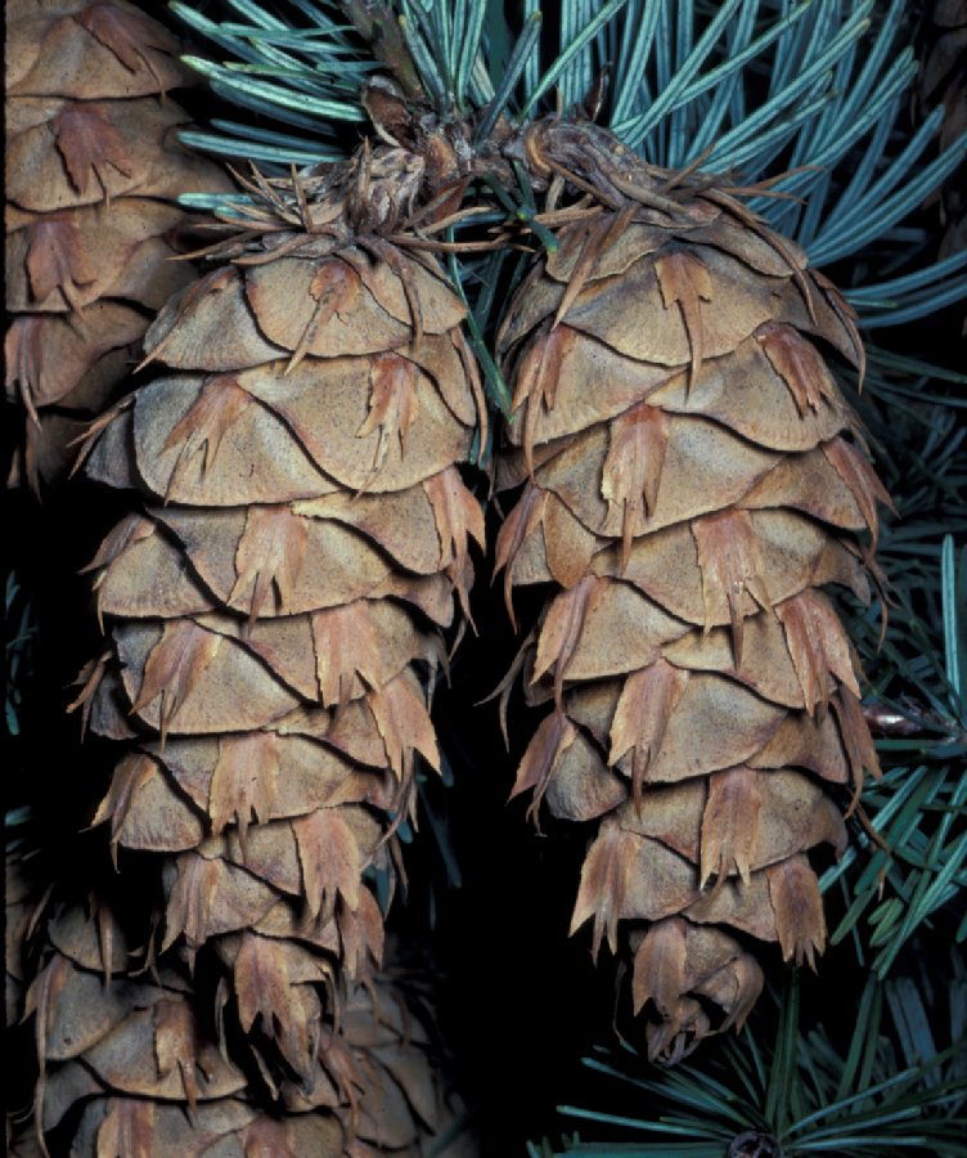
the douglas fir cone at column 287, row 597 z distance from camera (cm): 16
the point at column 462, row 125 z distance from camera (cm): 17
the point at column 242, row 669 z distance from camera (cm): 16
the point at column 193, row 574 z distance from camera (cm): 16
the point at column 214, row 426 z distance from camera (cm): 16
